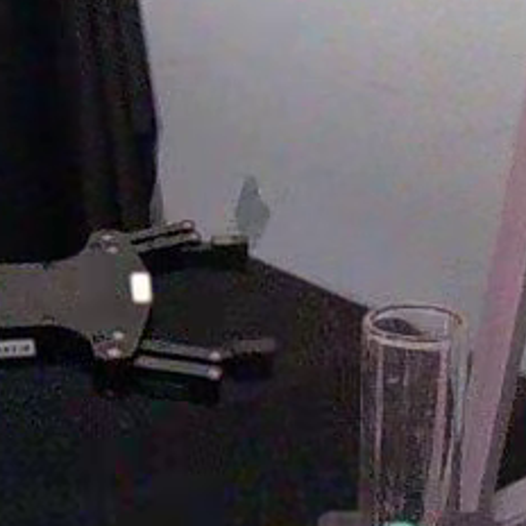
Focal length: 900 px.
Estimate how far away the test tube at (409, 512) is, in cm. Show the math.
Actual size ≈ 1.4 cm
Endpoints: (363, 511), (452, 514)
Size in the image = sqrt((452 - 363)^2 + (514 - 511)^2) = 89 px
Depth = focal length * actual size / size in the image = 900 * 1.4 / 89 = 14.2 cm
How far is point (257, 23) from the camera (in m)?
0.813
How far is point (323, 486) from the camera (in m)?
0.494
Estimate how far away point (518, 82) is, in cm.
58.1
